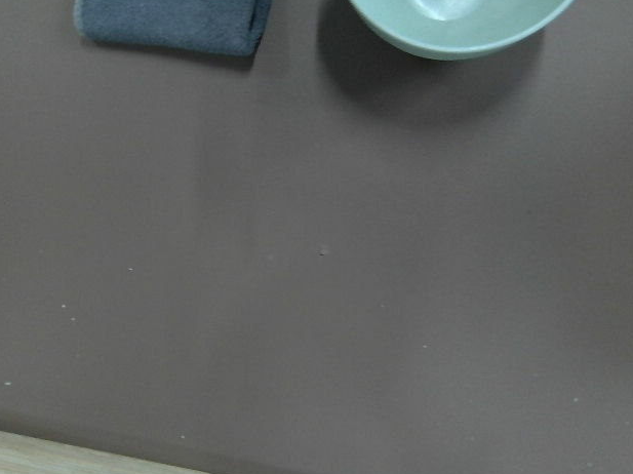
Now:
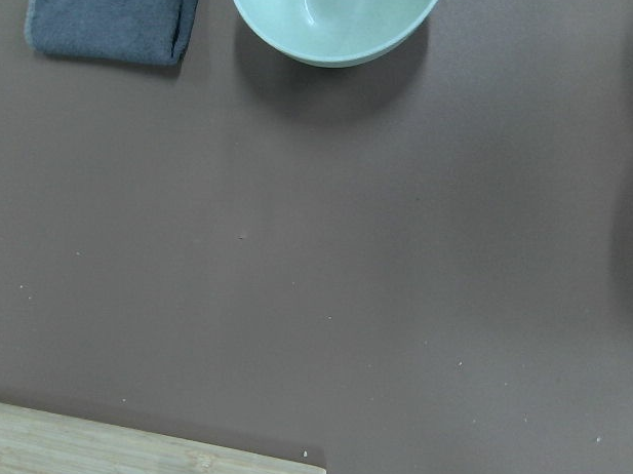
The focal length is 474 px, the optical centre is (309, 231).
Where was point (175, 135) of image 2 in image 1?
[247, 136]
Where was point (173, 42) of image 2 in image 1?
[250, 29]
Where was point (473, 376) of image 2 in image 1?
[592, 415]
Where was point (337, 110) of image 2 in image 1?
[436, 110]
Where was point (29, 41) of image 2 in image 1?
[78, 26]
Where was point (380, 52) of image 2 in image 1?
[511, 44]
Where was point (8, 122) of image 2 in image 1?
[51, 118]
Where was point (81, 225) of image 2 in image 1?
[135, 236]
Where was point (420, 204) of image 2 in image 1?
[532, 219]
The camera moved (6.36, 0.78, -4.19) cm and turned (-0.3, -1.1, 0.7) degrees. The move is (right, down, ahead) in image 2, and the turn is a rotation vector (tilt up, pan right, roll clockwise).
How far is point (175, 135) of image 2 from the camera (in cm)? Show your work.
In image 1: (247, 136)
Lens distortion: small
With the camera's turn undone = (247, 136) rotated by (0.3, 1.1, -0.7) degrees = (255, 134)
Shift in x = 255 - 175 = 80 px
Pixels from centre = 255 - 309 = -54 px
Depth = (focal length * move right - pixels from centre * move ahead) / shift = (474 * 6.36 - (-54) * (-4.19)) / 80 = (3014.64 - 226.26) / 80 = 2788.38 / 80 = 34.9 cm
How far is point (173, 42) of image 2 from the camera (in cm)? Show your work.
In image 1: (250, 29)
Lens distortion: small
With the camera's turn undone = (250, 29) rotated by (0.3, 1.1, -0.7) degrees = (257, 27)
Shift in x = 257 - 173 = 84 px
Pixels from centre = 257 - 309 = -52 px
Depth = (focal length * move right - pixels from centre * move ahead) / shift = (474 * 6.36 - (-52) * (-4.19)) / 84 = (3014.64 - 217.88) / 84 = 2796.76 / 84 = 33.3 cm
